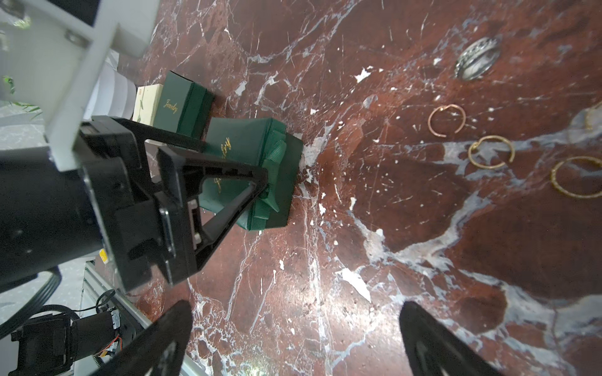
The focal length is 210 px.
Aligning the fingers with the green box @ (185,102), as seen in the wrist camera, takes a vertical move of 2 inches up.
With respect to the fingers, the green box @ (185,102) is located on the left.
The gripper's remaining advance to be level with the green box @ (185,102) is 9 inches.
